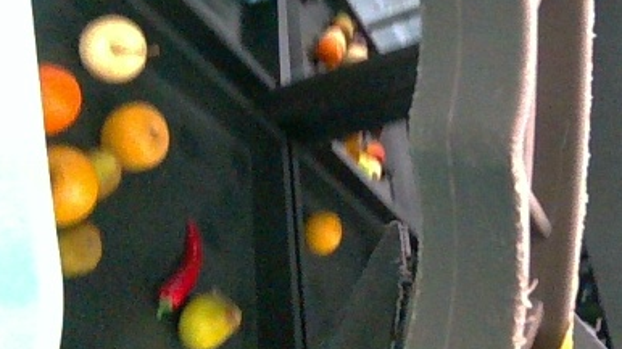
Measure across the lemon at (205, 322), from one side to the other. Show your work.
True span ~ 6.6 cm
Edges: (188, 304), (224, 341)
Span in pixels = sqrt((224 - 188)**2 + (341 - 304)**2) = 52 px
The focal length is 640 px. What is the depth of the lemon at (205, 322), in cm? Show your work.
Distance = focal length * true span / span in pixels = 640 * 6.6 / 52 = 81.2 cm
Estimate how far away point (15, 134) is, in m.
0.218
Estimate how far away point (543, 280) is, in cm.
6.6
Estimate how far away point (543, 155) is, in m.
0.065
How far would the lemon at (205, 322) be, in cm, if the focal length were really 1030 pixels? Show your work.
Distance = focal length * true span / span in pixels = 1030 * 6.6 / 52 = 130.7 cm
